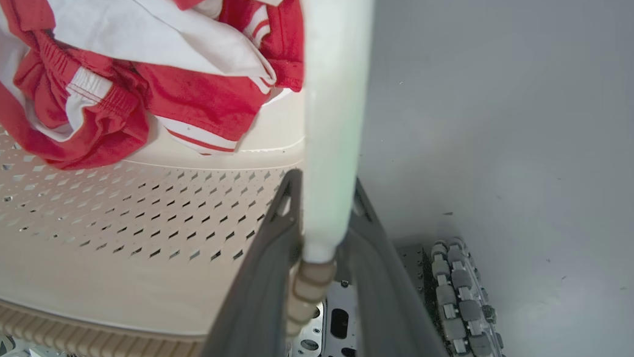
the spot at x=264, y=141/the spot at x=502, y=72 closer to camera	the spot at x=264, y=141
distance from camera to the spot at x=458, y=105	423 mm
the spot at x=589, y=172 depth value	424 mm
